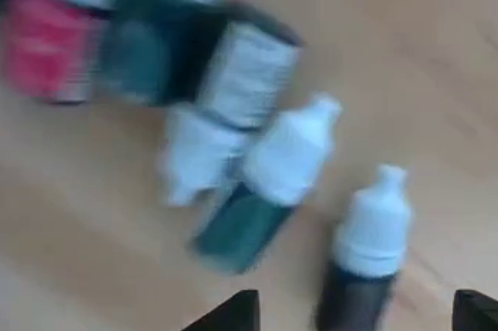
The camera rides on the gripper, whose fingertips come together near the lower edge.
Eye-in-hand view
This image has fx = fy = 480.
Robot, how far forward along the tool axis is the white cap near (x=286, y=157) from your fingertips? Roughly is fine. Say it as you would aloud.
Eleven millimetres
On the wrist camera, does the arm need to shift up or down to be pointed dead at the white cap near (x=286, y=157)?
Up
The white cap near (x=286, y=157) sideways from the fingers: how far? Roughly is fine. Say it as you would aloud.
Left: eighteen millimetres
